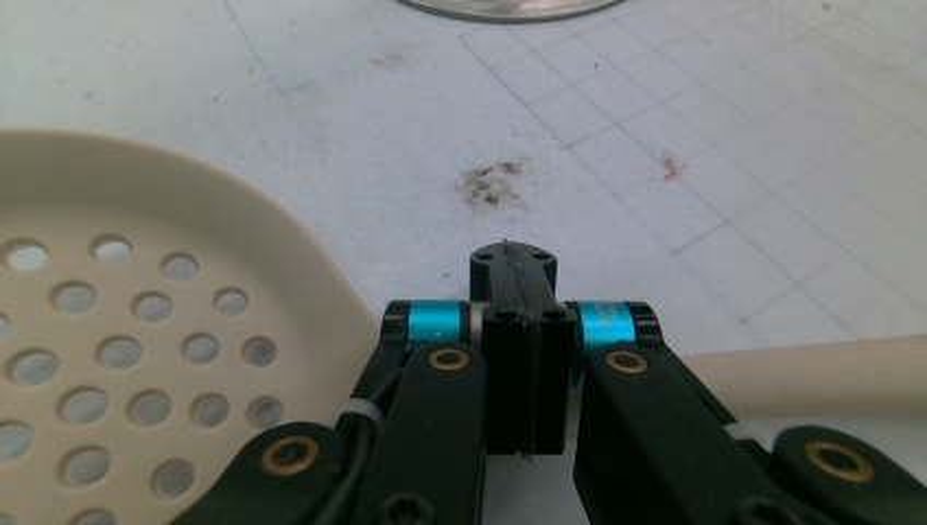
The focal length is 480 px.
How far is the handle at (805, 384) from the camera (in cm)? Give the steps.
True size: about 1.4 cm
Edge pixels: (805, 345), (806, 413)
Size in pixels = sqrt((806 - 805)^2 + (413 - 345)^2) = 68 px
Distance from the camera = focal length * true size / size in pixels = 480 * 1.4 / 68 = 9.9 cm
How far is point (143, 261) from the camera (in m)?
0.095
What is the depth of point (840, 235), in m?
0.130
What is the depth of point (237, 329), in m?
0.096
